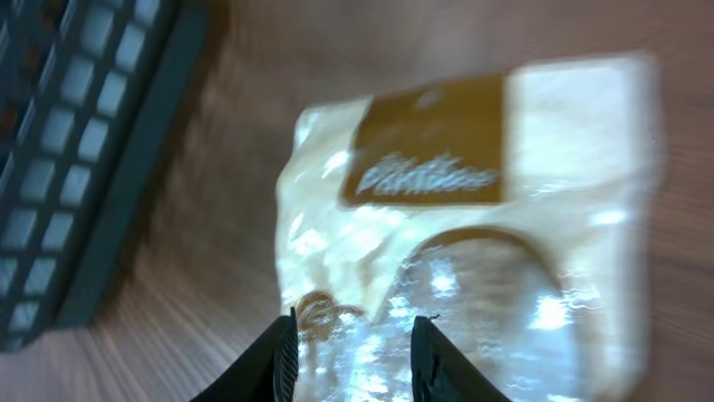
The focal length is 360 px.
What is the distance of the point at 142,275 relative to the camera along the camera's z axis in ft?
0.940

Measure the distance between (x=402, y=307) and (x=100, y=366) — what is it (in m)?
0.282

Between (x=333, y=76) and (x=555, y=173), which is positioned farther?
(x=333, y=76)

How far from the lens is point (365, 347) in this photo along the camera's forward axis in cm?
15.9

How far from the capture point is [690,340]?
0.115 metres

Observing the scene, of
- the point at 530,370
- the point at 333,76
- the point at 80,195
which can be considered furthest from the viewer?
the point at 80,195

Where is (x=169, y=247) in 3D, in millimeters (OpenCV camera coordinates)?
(-141, 36, 275)

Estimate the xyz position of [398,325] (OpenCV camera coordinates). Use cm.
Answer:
(1.9, 5.3, 15.3)

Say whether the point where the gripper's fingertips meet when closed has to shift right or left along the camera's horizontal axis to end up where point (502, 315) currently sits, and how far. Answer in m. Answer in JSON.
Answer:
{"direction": "right", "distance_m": 0.056}

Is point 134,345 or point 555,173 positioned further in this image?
point 134,345

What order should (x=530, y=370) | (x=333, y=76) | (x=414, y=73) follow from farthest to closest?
(x=333, y=76) → (x=414, y=73) → (x=530, y=370)

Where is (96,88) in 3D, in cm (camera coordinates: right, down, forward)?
(-18.2, -7.8, 25.3)

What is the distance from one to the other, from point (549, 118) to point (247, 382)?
0.467 ft

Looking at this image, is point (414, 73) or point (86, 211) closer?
point (414, 73)

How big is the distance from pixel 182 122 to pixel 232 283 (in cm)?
15.1

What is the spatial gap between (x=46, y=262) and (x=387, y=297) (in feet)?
0.886

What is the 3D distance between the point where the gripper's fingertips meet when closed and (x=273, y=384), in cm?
2.8

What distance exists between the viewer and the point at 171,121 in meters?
0.305

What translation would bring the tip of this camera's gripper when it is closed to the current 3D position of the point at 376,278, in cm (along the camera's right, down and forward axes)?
(1.0, 0.0, 6.5)

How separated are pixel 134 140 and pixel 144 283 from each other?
0.373 feet

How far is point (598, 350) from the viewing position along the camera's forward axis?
124 millimetres

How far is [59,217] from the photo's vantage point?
264 millimetres

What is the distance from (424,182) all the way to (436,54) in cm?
7.7

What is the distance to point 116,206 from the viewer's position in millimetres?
294

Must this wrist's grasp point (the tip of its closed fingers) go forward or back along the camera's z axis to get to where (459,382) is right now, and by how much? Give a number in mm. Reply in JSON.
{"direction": "back", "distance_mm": 34}

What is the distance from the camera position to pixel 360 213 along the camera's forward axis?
16.4cm

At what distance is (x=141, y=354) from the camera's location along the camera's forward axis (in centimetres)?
26.7
